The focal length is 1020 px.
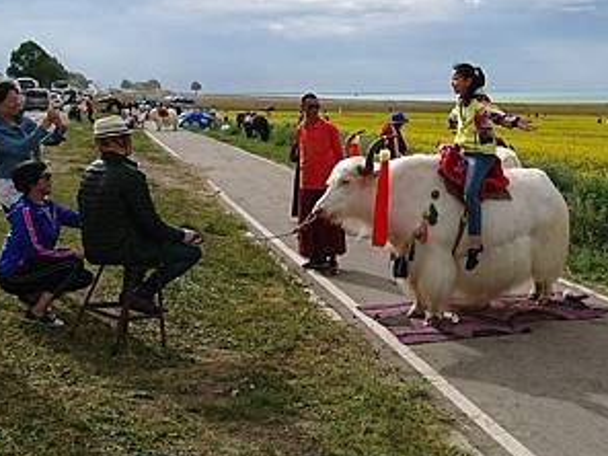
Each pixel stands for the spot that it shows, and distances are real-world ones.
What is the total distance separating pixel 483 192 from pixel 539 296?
122 centimetres

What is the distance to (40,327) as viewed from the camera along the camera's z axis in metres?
7.68

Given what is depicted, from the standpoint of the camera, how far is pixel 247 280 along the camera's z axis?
32.5ft

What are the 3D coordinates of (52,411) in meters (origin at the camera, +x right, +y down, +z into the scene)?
(-1.37, 1.01, 5.83)

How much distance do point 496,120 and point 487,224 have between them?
87 cm

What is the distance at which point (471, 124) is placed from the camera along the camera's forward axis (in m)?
8.29

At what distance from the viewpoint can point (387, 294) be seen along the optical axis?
9.45 metres

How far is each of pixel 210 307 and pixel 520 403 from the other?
322cm

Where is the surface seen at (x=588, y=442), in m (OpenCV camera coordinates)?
(1.55, 1.18, 5.46)

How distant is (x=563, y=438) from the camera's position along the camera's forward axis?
5.54 metres

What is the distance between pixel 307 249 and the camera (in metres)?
10.7

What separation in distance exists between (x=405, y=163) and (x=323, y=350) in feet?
6.48

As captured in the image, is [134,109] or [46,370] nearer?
[46,370]

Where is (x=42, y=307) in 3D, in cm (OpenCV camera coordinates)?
(-191, 58, 777)

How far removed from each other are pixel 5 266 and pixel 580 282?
5528mm

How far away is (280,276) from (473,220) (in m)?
2.60

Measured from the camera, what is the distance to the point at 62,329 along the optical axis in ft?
25.2

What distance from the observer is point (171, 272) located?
7.21 metres

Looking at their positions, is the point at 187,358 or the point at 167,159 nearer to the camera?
the point at 187,358

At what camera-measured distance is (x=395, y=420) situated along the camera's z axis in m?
5.73

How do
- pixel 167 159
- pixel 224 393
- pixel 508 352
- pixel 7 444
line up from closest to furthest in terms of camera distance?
pixel 7 444, pixel 224 393, pixel 508 352, pixel 167 159

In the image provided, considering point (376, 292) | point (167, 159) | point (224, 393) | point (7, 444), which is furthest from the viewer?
point (167, 159)
